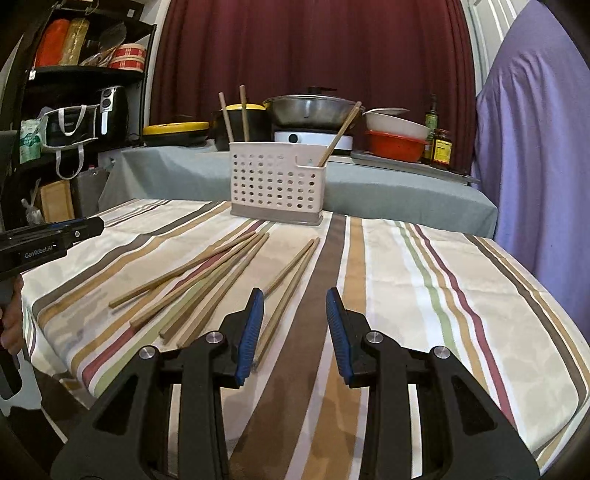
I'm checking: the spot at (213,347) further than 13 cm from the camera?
No

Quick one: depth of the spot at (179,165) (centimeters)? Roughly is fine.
63 cm

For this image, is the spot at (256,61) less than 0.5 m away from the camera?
No

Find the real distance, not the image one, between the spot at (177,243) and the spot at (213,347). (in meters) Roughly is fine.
0.28 m

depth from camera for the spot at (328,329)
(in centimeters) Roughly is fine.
18 cm

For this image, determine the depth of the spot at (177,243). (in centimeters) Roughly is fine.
31 cm

